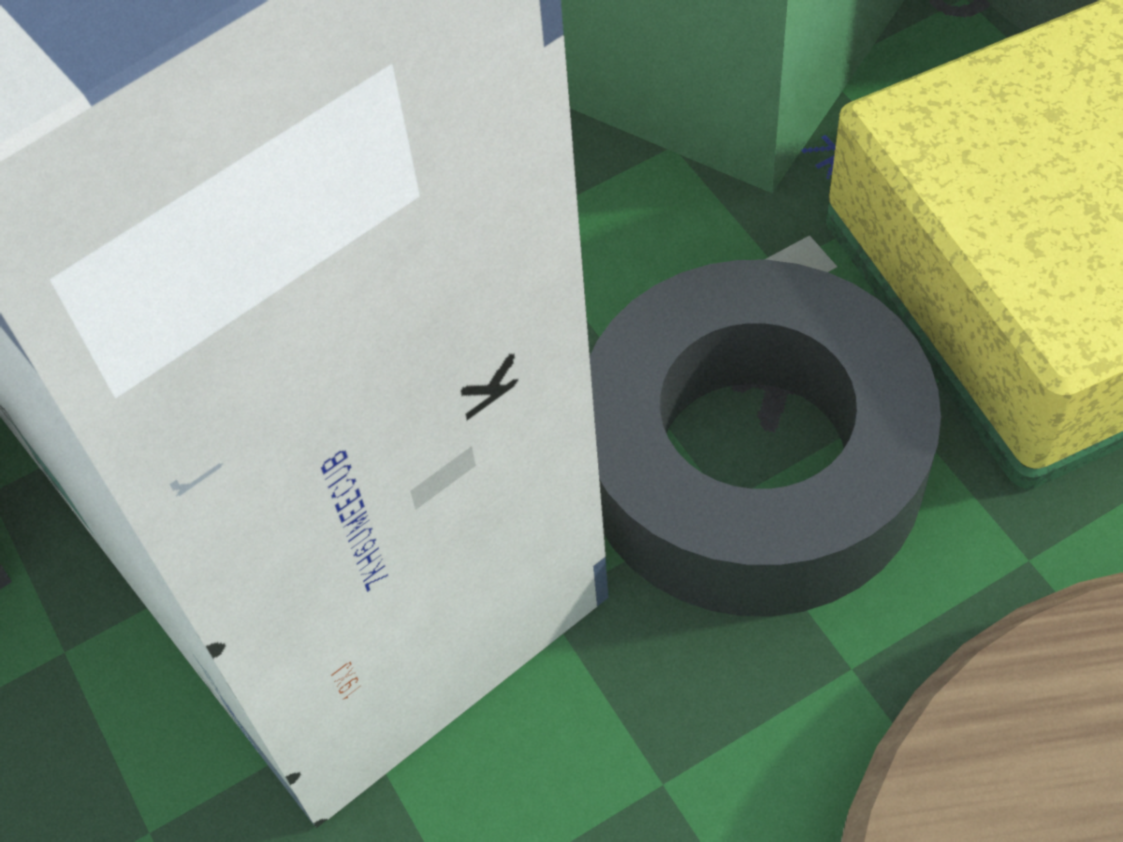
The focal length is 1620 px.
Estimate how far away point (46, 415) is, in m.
0.17
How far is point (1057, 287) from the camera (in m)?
0.26
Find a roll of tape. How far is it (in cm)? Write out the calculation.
Pixel: (795, 354)
Opposite edges: (754, 260), (783, 614)
Span in the image = √((783 - 754)² + (614 - 260)²) = 355 px
Actual span ≈ 6.1 cm
Depth = focal length × actual span / span in the image = 1620 × 6.1 / 355 = 27.8 cm
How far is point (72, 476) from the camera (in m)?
0.20
